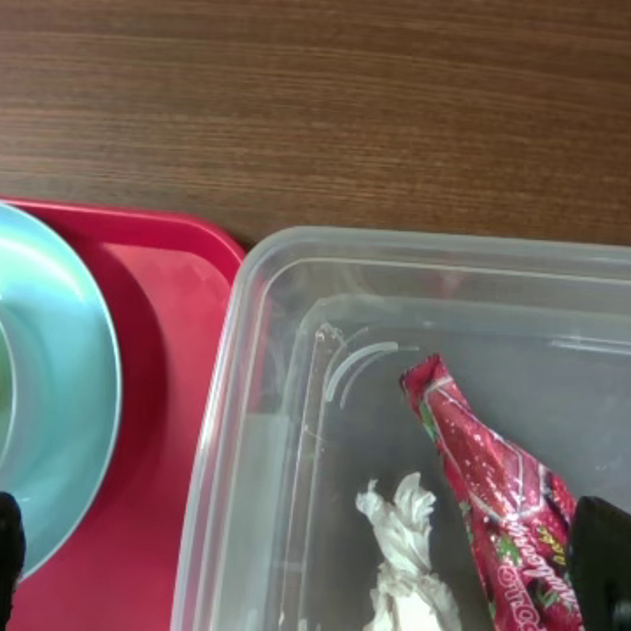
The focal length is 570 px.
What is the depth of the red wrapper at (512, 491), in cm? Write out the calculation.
Physical span ≈ 3.8 cm
Edge pixels: (461, 511), (554, 475)
Apparent span = sqrt((554 - 461)^2 + (511 - 475)^2) = 100 px
Distance = focal length * physical span / apparent span = 570 * 3.8 / 100 = 21.7 cm
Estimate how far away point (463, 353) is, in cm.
23.9
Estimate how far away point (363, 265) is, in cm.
16.0
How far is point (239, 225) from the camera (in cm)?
26.8
